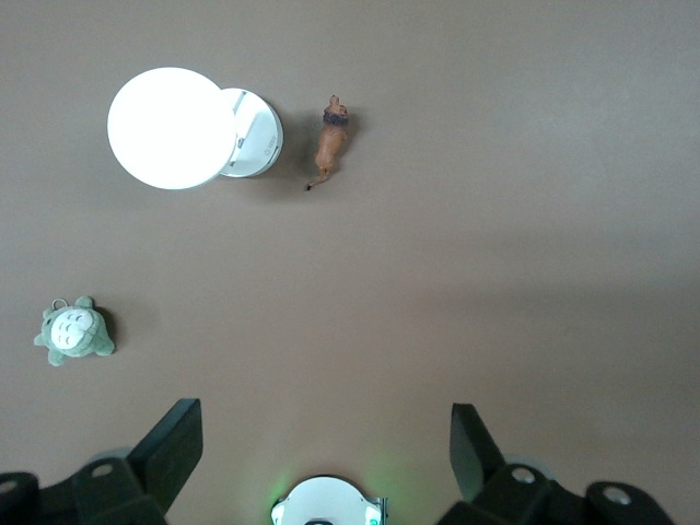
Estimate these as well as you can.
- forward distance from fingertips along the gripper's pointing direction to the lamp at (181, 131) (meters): 0.249
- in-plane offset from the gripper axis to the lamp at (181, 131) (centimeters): 15.3 left, 16.9 up
